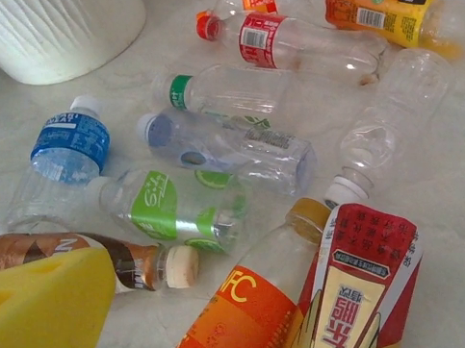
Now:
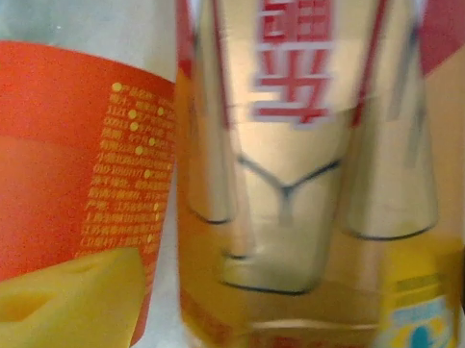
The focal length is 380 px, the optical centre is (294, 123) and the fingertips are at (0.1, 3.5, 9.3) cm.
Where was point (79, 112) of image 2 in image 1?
[272, 316]
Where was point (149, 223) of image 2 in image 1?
out of view
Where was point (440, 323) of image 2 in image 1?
out of view
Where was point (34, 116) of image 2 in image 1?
[260, 312]
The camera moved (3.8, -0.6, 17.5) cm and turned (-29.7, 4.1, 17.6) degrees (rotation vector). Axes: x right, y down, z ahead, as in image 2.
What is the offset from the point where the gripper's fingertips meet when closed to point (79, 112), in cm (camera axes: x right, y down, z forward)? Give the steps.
In image 1: (272, 316)
Lens distortion: small
With the camera's turn undone = (272, 316) rotated by (29.7, -4.1, -17.6) degrees = (273, 109)
Parallax in x = 273 - 79 = 194 px
Pixels from centre = 273 - 294 = -21 px
Depth = (focal length * move right - pixels from centre * move ahead) / parallax = (380 * 3.8 - (-21) * 17.5) / 194 = (1444 - (-367.5)) / 194 = 1811.5 / 194 = 9.3 cm
Right of the camera = (x - centre x) * depth / focal length = (79 - 294) * 9.3 / 380 = -5.3 cm
Down from the camera = (y - centre y) * depth / focal length = (112 - 123) * 9.3 / 380 = -0.3 cm
Offset = (right, down, depth) - fingertips = (-5.3, -0.3, 9.3) - (0.1, 3.5, 9.3) = (-5.4, -3.8, 0.0) cm
Between the fingers? no
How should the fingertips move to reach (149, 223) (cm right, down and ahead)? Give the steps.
In image 1: out of view, so can't triangulate
Depth by eye: about 10.6 cm
Right of the camera = (x - centre x) * depth / focal length = (149 - 294) * 10.6 / 380 = -4.0 cm
Down from the camera = (y - centre y) * depth / focal length = (223 - 123) * 10.6 / 380 = 2.8 cm
Offset = (right, down, depth) - fingertips = (-4.0, 2.8, 10.6) - (0.1, 3.5, 9.3) = (-4.1, -0.7, 1.3) cm
Between the fingers? maybe
